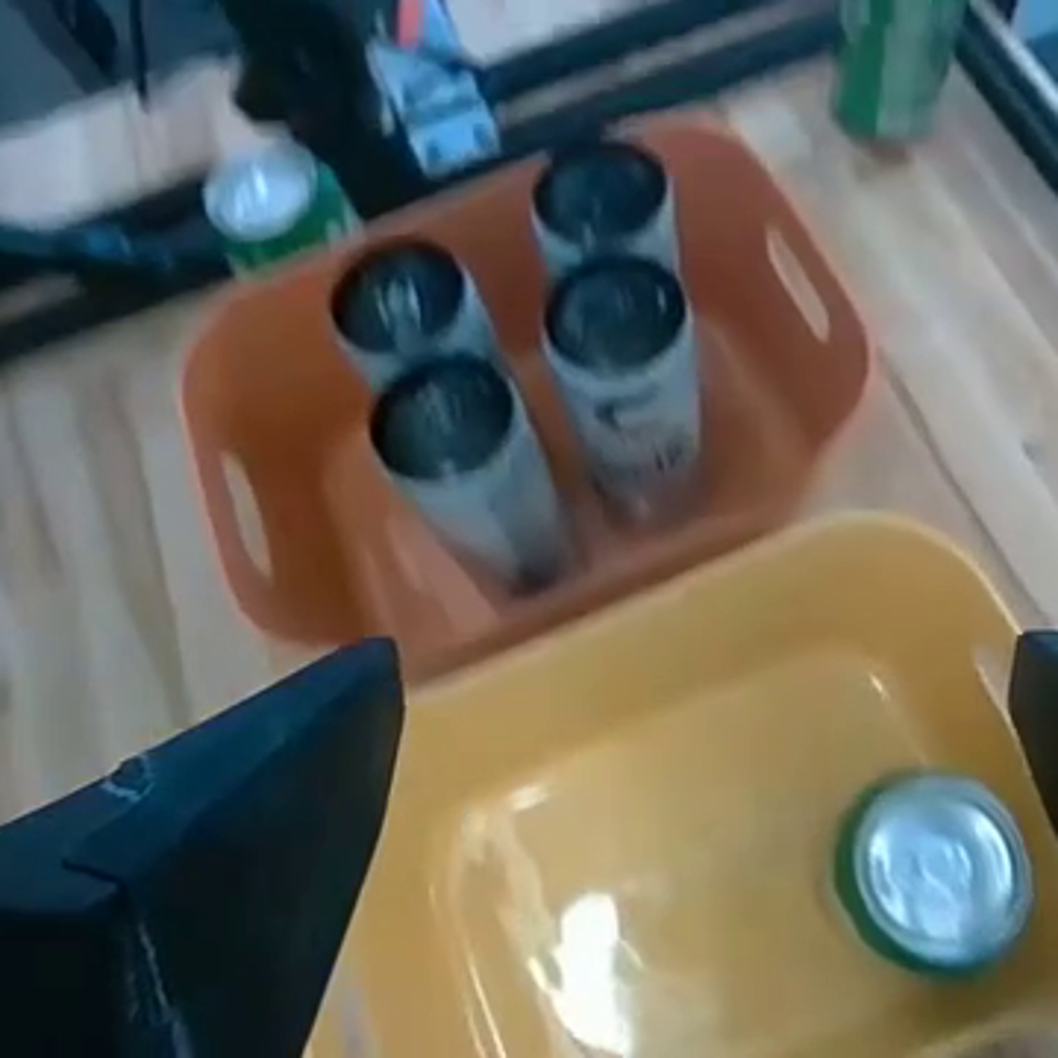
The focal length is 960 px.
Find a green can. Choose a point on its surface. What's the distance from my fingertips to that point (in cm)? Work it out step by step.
Where the fingertips would meet: pixel (731, 684), depth ≈ 10.9 cm
Green can: pixel (941, 877), depth ≈ 30.1 cm
Forward = object depth - fingertip depth = 30.1 - 10.9 = 19.2 cm
Right of the fingertips ≈ 8.5 cm
Down from the fingertips ≈ 9.4 cm
Distance = √(forward² + right² + down²) = √(19.2² + 8.5² + 9.4²) = 23.0 cm
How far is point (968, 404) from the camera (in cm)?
49.7
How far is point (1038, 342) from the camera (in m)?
0.51
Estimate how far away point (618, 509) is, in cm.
45.0
